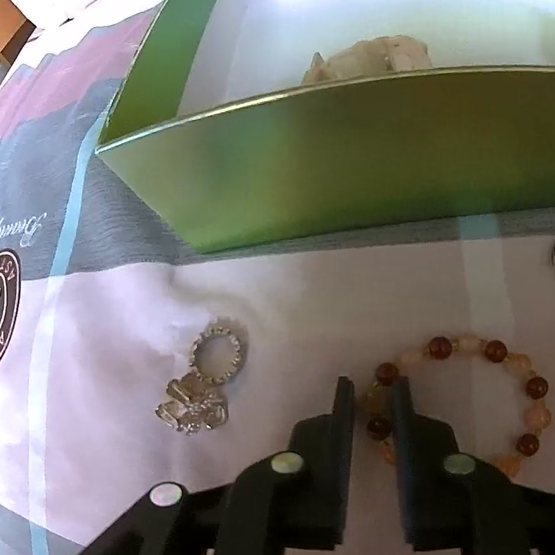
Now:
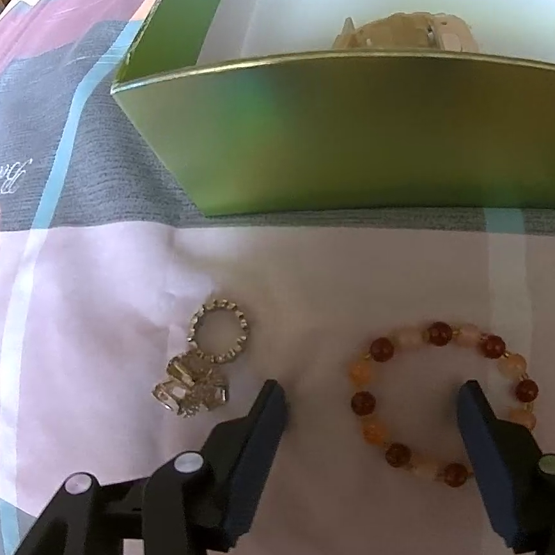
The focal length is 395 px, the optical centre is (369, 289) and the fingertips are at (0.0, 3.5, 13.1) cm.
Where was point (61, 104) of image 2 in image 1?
[68, 160]
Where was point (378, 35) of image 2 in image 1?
[345, 65]
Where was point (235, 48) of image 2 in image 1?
[218, 94]
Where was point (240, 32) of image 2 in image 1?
[222, 78]
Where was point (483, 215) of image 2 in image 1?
[457, 224]
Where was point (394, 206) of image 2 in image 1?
[369, 226]
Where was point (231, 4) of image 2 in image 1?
[210, 53]
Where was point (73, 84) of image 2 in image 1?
[77, 141]
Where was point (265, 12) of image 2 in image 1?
[245, 55]
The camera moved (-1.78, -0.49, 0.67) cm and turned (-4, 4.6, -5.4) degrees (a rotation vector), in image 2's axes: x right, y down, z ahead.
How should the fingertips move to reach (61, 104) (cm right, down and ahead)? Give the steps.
Match in image 1: (68, 160)
Lens distortion: too large to triangulate
Depth ≈ 15.8 cm
Right of the camera ≈ -18.0 cm
Down from the camera ≈ -10.8 cm
Offset = (right, down, depth) - fingertips = (-18.0, -10.8, 15.8) - (0.0, 3.5, 13.1) = (-18.0, -14.3, 2.7) cm
Between the fingers? no
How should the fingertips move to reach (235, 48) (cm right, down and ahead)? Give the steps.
Match in image 1: (218, 94)
Lens distortion: large, but it mostly cancels out here
With the camera's turn undone = (218, 94) rotated by (4, -4.6, 5.4) degrees = (196, 35)
Shift in x = 196 - 235 = -39 px
Pixels from centre = 196 - 369 = -173 px
Depth = (focal length × move right - pixels from centre × move ahead) / shift = (395 × (-1.78) - (-173) × 0.67) / (-39) = (-703.1 - (-115.91)) / (-39) = -587.19 / (-39) = 15.1 cm
Right of the camera ≈ -6.2 cm
Down from the camera ≈ -11.2 cm
Offset = (right, down, depth) - fingertips = (-6.2, -11.2, 15.1) - (0.0, 3.5, 13.1) = (-6.2, -14.7, 2.0) cm
Between the fingers? no
